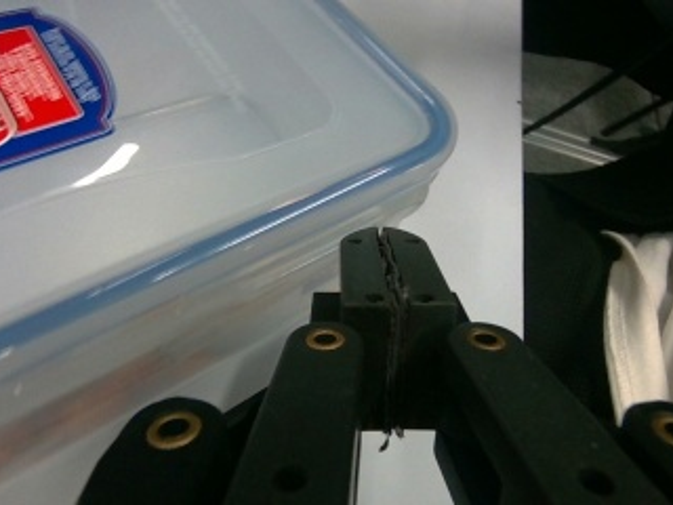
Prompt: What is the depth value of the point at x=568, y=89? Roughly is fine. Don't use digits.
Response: One thousand one hundred twenty-seven millimetres

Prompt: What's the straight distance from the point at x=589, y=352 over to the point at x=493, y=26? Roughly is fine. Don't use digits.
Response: One hundred ninety-nine millimetres

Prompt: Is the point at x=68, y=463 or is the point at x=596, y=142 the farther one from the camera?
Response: The point at x=596, y=142

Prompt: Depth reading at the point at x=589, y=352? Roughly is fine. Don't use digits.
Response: Two hundred eleven millimetres

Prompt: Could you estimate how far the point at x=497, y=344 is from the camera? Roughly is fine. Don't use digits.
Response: Seventy millimetres

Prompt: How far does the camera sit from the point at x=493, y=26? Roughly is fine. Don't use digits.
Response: Two hundred seventy-nine millimetres

